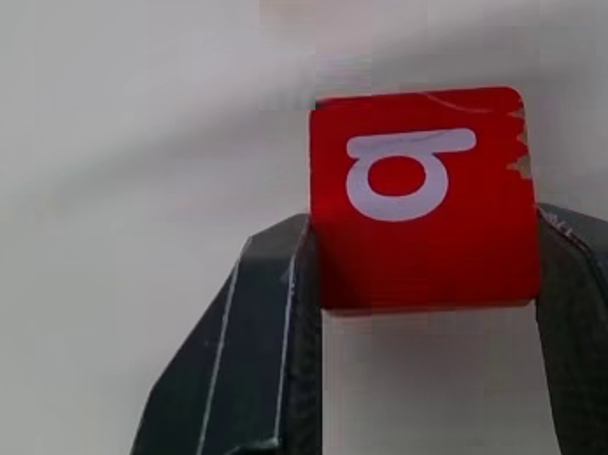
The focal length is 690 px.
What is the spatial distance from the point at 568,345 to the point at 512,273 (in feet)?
0.05

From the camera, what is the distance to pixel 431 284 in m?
0.09

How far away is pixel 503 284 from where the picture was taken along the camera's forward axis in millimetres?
90

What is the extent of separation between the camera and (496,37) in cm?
13.7

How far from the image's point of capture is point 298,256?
8.0 cm

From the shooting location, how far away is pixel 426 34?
13.8 centimetres

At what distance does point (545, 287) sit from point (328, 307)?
29 mm

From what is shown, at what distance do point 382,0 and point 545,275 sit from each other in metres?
0.08

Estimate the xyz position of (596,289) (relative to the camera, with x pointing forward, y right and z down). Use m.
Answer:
(0.069, 0.030, 0.006)

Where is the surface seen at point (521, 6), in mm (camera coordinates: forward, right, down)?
(140, 46, -47)

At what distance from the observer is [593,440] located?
2.74 inches

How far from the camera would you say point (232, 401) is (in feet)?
0.21

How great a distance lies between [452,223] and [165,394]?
4.6cm

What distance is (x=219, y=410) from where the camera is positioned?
0.06 metres

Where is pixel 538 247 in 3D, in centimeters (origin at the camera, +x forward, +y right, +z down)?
(9.0, 3.1, 0.3)

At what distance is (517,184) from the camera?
9.2 centimetres
